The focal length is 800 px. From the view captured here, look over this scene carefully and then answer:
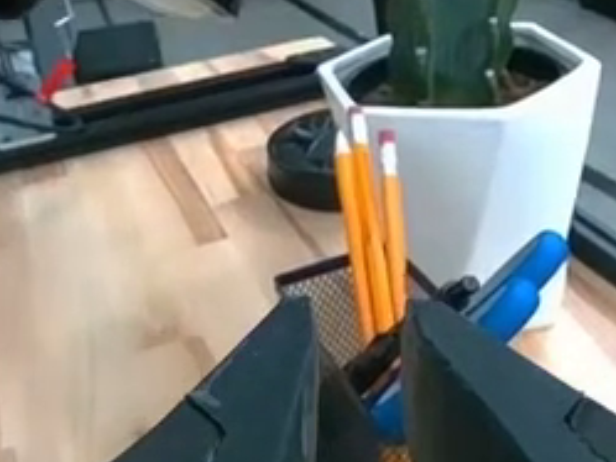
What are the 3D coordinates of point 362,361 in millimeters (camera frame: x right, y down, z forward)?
(17, 42, 265)

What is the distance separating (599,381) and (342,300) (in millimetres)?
151

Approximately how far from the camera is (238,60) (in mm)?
869

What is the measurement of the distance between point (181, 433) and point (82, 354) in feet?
1.35

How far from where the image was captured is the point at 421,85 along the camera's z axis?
0.40 m

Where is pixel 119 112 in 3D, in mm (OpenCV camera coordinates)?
(-173, -109, 732)

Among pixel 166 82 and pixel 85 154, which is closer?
pixel 85 154

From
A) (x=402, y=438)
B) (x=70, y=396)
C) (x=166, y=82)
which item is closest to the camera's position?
(x=402, y=438)

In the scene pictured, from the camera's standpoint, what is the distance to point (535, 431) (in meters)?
0.07

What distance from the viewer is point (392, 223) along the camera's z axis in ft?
1.06

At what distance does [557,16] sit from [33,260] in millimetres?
3497

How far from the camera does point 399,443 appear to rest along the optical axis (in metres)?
0.25

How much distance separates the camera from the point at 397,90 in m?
0.42

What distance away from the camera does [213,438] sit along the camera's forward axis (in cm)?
6.8

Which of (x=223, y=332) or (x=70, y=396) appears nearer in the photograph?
(x=70, y=396)

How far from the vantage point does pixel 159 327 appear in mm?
474

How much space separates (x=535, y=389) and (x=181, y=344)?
1.289 feet

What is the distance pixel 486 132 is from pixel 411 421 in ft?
0.91

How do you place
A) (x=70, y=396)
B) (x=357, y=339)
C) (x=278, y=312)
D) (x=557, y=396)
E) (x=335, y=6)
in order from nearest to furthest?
(x=557, y=396), (x=278, y=312), (x=357, y=339), (x=70, y=396), (x=335, y=6)

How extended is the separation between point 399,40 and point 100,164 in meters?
0.36

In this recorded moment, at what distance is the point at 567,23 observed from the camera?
3553 millimetres

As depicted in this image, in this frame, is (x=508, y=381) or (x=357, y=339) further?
(x=357, y=339)

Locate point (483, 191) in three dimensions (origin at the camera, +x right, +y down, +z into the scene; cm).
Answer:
(8.2, -1.9, 38.1)
